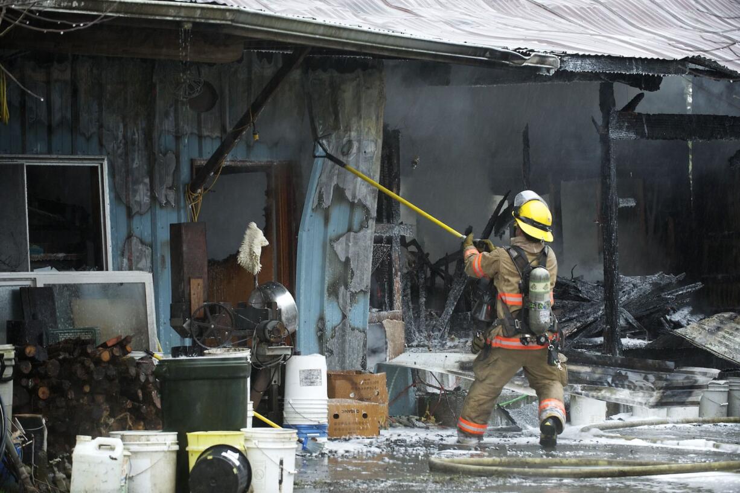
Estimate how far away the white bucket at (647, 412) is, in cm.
2145.3
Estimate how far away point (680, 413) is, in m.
21.500
